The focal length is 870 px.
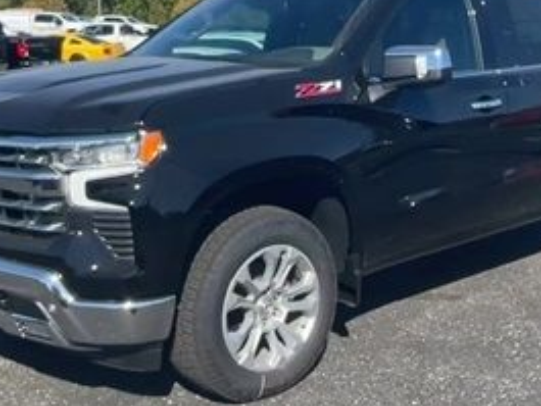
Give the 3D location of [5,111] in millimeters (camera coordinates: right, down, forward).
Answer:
(-1087, -376, 3673)

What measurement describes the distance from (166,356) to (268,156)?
38.2 inches

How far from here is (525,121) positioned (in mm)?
4997

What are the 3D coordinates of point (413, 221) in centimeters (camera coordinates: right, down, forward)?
(73, 9, 442)

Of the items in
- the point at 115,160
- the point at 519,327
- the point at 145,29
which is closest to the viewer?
the point at 115,160

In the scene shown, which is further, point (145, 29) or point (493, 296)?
point (145, 29)

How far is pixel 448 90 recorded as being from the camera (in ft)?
15.0

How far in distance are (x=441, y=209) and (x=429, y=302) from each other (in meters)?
0.84

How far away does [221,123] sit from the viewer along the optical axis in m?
3.63

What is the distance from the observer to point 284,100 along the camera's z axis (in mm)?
3837

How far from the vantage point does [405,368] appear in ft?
13.9

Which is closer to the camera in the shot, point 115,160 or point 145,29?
point 115,160

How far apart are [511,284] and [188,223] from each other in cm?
280

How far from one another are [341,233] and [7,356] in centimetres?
183

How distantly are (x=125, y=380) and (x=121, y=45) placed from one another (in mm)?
27408

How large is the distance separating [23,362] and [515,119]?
2.98 m

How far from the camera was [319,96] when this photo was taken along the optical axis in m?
3.95

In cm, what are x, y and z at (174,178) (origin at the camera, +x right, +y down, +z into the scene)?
(-37, -10, 346)

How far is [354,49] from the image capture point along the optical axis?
4184mm

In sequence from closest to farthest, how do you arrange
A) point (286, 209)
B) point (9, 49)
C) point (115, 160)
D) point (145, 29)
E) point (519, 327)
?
point (115, 160) < point (286, 209) < point (519, 327) < point (9, 49) < point (145, 29)

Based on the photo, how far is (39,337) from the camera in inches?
139

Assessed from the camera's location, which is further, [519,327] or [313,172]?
[519,327]

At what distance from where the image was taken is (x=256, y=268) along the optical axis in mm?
3824
